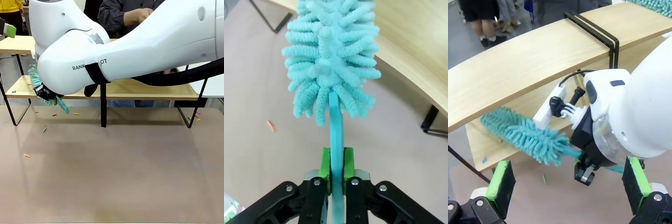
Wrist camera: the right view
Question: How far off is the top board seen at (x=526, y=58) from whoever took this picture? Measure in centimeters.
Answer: Maybe 42.6 centimeters.

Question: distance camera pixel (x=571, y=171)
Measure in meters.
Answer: It's 0.606 meters away.

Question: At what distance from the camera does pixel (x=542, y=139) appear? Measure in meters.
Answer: Looks like 0.408 meters.

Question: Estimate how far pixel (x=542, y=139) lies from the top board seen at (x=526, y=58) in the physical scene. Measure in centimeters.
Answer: Around 18.0 centimeters.

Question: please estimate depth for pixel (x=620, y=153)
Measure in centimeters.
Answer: 19.0 centimeters, roughly.

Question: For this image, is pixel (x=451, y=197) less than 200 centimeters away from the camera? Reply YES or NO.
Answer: YES

